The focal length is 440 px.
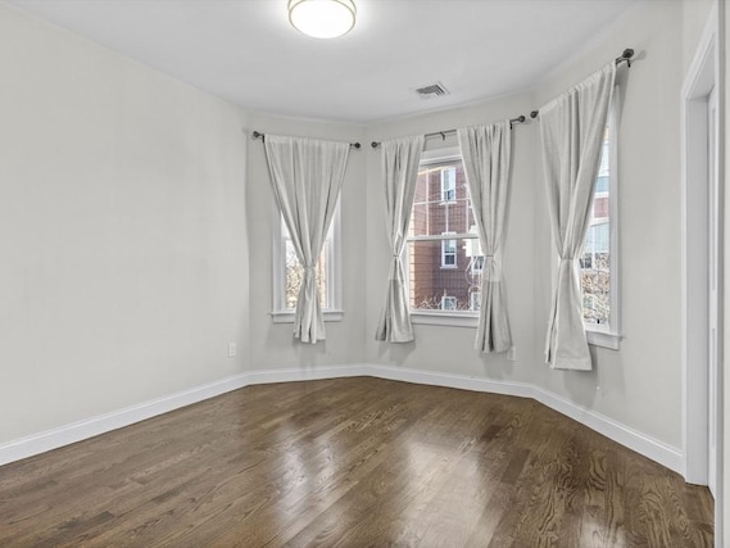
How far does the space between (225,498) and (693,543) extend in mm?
2086

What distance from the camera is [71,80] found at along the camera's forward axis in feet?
9.53

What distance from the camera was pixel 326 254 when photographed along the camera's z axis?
4.65 meters

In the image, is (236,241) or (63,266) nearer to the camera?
(63,266)

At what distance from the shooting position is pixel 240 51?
3.15m

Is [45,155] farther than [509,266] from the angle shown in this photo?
No

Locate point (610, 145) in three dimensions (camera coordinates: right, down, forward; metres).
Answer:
(1.64, -0.86, 2.92)

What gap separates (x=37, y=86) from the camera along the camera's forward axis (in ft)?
8.97

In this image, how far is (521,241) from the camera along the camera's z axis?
384 centimetres

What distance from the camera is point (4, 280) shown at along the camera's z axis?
2.58m

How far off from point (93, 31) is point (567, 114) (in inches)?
130

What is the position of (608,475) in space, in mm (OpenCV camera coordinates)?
(1326, 1095, 2369)

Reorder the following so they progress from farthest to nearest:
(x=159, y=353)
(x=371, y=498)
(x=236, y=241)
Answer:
(x=236, y=241), (x=159, y=353), (x=371, y=498)

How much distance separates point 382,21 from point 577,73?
1537 mm

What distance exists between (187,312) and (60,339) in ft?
3.27

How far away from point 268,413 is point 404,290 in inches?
69.4

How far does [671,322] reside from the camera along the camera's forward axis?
245 centimetres

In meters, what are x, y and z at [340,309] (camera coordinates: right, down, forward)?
(-0.26, 0.38, 4.64)

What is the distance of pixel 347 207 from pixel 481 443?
2.71 meters

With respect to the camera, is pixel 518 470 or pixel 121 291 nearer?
pixel 518 470

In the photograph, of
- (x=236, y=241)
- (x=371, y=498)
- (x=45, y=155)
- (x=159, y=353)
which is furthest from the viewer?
(x=236, y=241)

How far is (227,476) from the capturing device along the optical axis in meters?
2.41

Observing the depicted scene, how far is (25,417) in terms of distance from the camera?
267 cm
